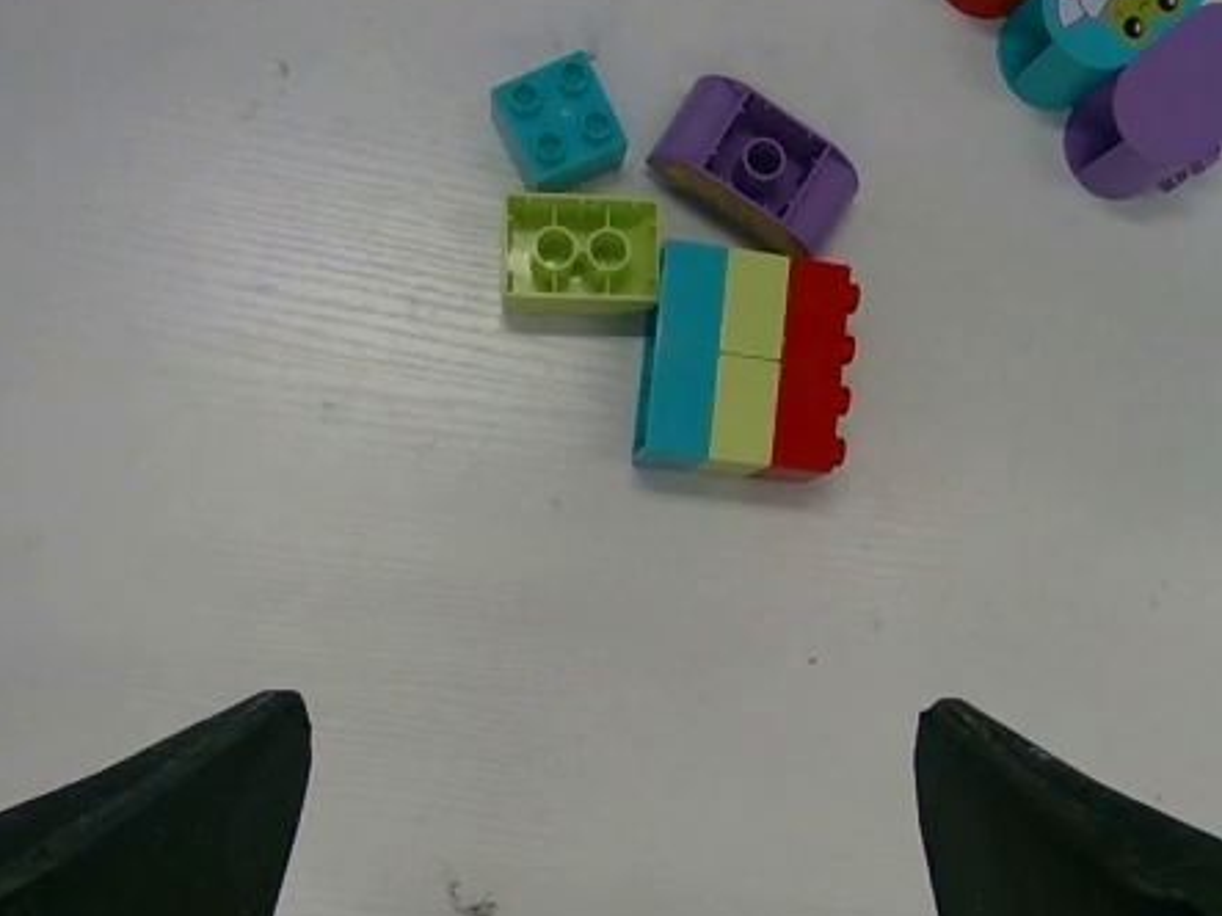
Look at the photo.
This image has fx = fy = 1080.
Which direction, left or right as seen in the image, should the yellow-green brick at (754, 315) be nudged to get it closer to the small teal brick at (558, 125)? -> left
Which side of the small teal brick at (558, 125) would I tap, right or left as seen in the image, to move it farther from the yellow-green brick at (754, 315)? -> right
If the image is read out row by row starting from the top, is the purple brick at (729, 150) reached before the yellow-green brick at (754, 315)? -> yes
